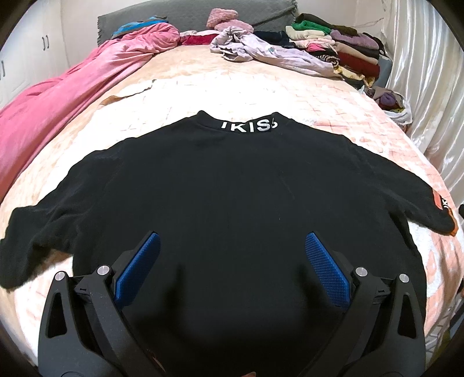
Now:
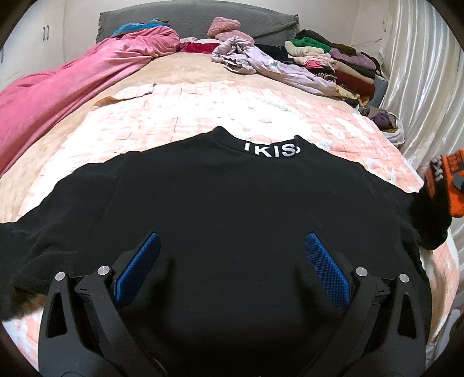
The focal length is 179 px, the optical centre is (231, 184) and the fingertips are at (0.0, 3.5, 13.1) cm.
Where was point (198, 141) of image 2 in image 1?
[183, 125]
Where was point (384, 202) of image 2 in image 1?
[368, 172]
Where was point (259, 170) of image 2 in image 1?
[237, 146]
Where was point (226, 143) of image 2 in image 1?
[206, 124]
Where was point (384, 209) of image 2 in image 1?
[367, 179]
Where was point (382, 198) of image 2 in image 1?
[367, 169]
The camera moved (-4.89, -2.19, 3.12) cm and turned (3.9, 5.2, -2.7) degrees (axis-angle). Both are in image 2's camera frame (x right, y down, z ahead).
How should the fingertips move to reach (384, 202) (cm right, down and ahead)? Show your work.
Match in image 1: (368, 172)
Lens distortion: too large to triangulate
Depth ≈ 20.3 cm
Right of the camera ≈ 24.0 cm
Down from the camera ≈ 2.8 cm
From the fingertips = (right, down, depth) − fingertips = (24.0, 2.8, 20.3) − (0.0, 3.5, 13.1) = (24.0, -0.7, 7.2) cm
Between the fingers? no
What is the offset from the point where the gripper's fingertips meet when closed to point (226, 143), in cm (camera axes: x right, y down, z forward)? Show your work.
Match in image 1: (206, 124)
Lens distortion: small
Corrected for the turn = (206, 124) rotated by (-3.9, -5.2, 2.7) degrees = (192, 135)
Parallax in x = 192 − 226 = -34 px
Pixels from centre = 192 − 231 = -39 px
Depth = (focal length × move right − pixels from centre × move ahead) / parallax = (179 × (-4.89) − (-39) × 3.12) / (-34) = (-875.31 − (-121.68)) / (-34) = -753.63 / (-34) = 22.2 cm
Right of the camera ≈ -0.7 cm
Down from the camera ≈ -5.2 cm
From the fingertips = (right, down, depth) − fingertips = (-0.7, -5.2, 22.2) − (0.0, 3.5, 13.1) = (-0.7, -8.7, 9.1) cm
Between the fingers? no
